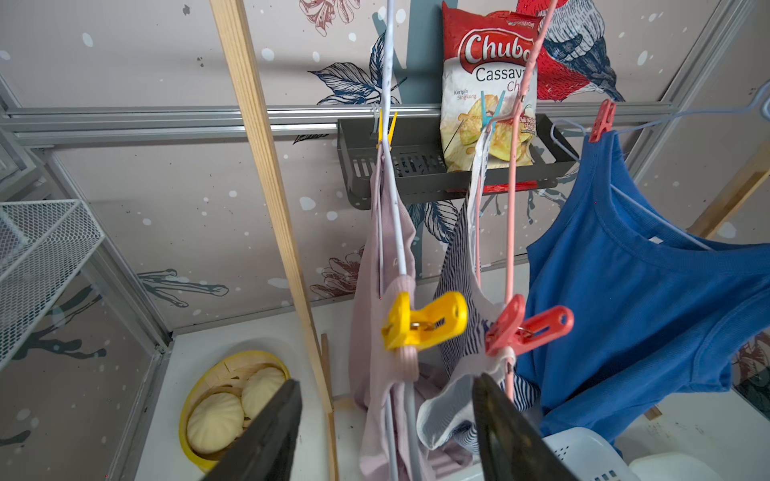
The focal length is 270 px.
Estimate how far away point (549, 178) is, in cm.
46.8
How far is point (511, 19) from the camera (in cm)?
43.8
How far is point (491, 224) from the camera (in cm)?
78.3
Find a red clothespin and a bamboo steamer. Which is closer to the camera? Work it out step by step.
Red clothespin: pixel (602, 124), depth ≈ 37.0 cm
Bamboo steamer: pixel (225, 378), depth ≈ 48.1 cm
Comparison: 37.0 < 48.1
Closer: red clothespin
